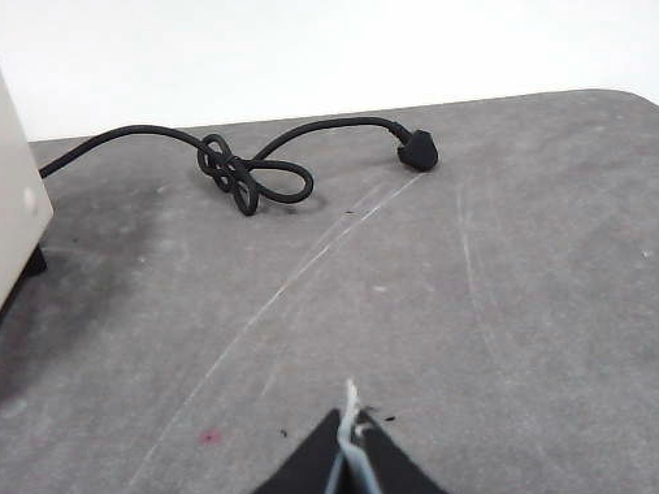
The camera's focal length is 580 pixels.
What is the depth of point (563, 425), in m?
0.275
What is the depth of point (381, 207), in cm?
48.2
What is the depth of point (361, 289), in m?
0.381
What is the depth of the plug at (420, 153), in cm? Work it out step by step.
Real size ≈ 3.4 cm
Edges: (406, 139), (433, 165)
Size in the image = √((433 - 406)² + (165 - 139)²) = 37 px
Distance = focal length × real size / size in the image = 580 × 3.4 / 37 = 53.3 cm
